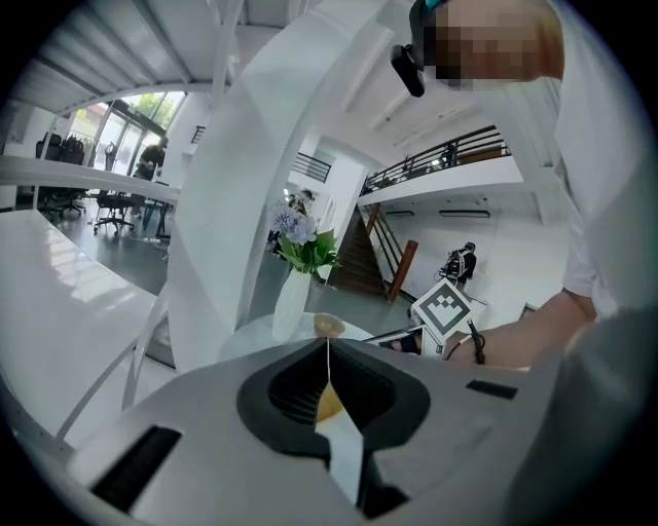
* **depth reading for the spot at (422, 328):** 18.3 cm
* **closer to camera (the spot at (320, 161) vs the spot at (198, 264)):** The spot at (198, 264)
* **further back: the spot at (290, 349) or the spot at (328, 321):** The spot at (328, 321)
